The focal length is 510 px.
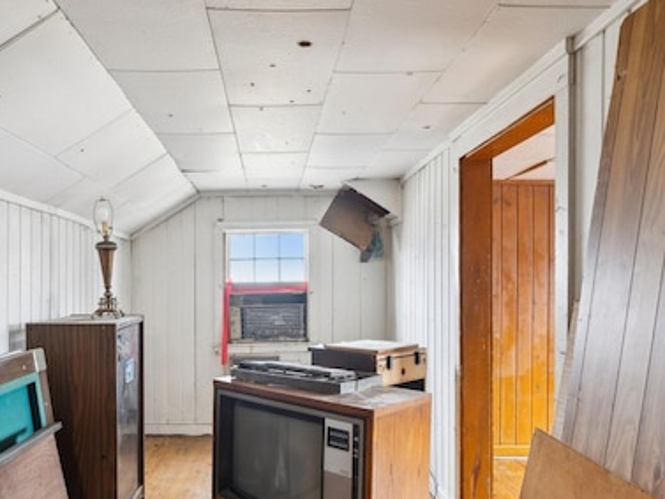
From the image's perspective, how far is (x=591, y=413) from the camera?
152 cm

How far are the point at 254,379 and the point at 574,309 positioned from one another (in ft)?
5.07

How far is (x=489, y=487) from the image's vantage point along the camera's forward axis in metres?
2.85

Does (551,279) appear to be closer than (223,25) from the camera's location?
No

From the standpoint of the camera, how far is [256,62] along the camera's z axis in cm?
200

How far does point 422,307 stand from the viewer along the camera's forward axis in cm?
370

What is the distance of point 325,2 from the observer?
1.61 meters

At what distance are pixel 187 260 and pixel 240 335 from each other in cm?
85

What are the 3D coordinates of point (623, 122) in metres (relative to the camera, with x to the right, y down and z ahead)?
(0.83, -0.36, 1.63)

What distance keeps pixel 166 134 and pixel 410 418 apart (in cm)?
198

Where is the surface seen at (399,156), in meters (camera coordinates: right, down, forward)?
(0.43, -0.61, 3.58)

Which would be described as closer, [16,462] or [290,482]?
[16,462]

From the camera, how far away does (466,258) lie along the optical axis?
2.94m

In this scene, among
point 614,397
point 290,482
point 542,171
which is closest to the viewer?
point 614,397

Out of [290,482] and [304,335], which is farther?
[304,335]

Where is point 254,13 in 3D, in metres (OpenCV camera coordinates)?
(-0.25, -0.73, 1.64)

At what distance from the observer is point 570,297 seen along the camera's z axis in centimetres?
195

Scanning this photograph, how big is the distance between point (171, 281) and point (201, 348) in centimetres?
68

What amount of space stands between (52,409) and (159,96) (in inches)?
64.3

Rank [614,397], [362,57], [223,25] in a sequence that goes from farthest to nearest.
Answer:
1. [362,57]
2. [223,25]
3. [614,397]

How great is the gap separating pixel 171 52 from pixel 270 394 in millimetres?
1605

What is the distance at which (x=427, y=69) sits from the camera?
218cm

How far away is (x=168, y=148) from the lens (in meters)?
3.13
